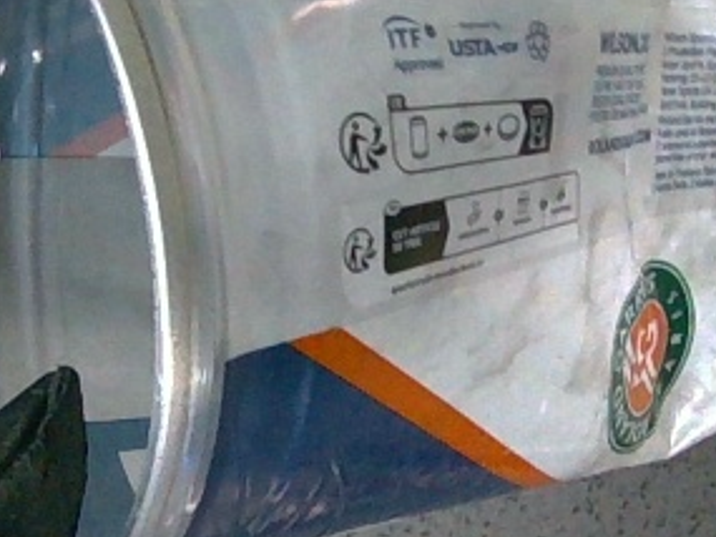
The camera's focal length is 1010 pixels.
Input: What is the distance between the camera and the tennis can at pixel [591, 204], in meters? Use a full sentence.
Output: The tennis can at pixel [591, 204] lies at roughly 0.127m from the camera.
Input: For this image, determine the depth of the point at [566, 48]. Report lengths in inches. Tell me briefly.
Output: The point at [566, 48] is at a depth of 4.8in.
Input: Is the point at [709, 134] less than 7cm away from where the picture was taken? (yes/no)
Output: no
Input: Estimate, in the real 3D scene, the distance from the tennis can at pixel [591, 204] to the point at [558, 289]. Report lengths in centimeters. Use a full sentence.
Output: In the real scene, the tennis can at pixel [591, 204] and the point at [558, 289] are separated by 1.2cm, point to point.
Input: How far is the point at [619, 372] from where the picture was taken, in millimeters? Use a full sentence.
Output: The range from the camera to the point at [619, 372] is 137mm.
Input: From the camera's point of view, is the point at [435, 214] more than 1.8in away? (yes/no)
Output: yes
